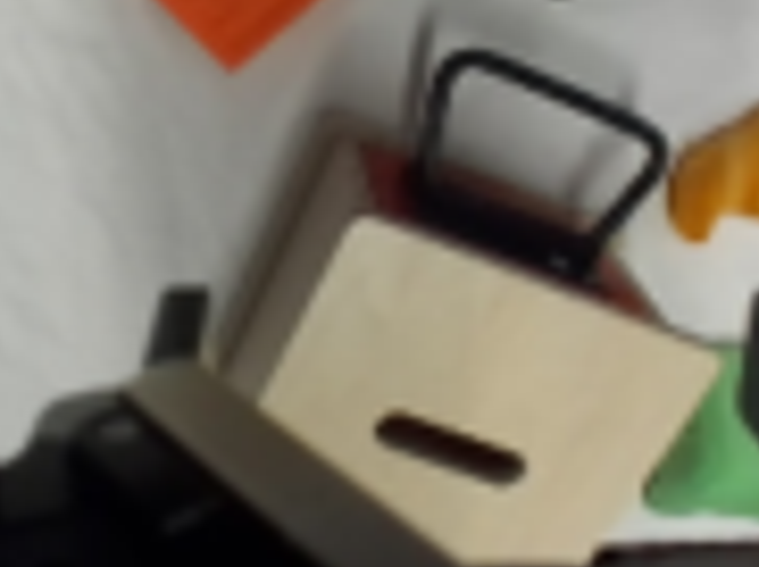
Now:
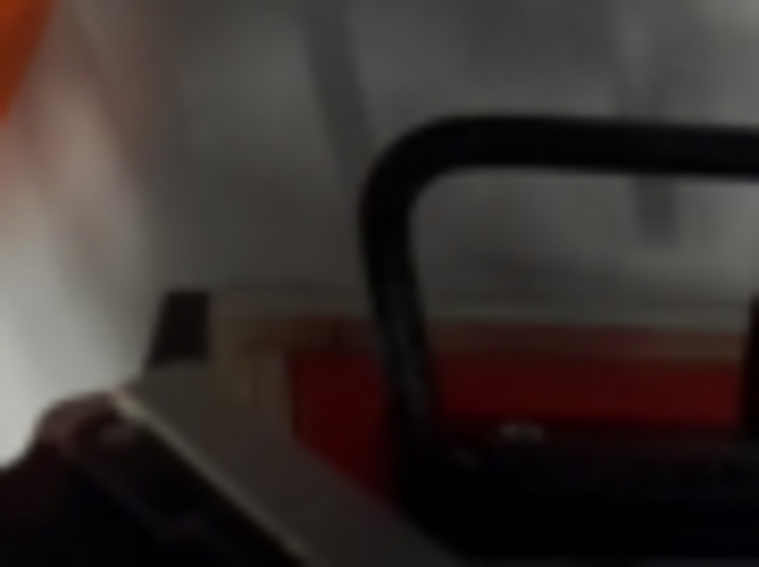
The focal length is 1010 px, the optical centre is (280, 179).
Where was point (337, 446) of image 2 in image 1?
[382, 175]
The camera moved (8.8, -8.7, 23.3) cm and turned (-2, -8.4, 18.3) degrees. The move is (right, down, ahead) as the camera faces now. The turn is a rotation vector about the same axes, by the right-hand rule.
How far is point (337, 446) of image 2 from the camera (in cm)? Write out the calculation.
In image 1: (382, 175)
Lens distortion: small
Without the rotation = (382, 175) rotated by (2, 8.4, -18.3) degrees = (520, 83)
Parallax in y = 83 - 446 = -363 px
Pixels from centre = 83 - 179 = -96 px
Depth = (focal length * move down - pixels from centre * move ahead) / parallax = (1010 * (-8.7) - (-96) * 23.3) / (-363) = (-8787 - (-2236.8)) / (-363) = -6550.2 / (-363) = 18.0 cm
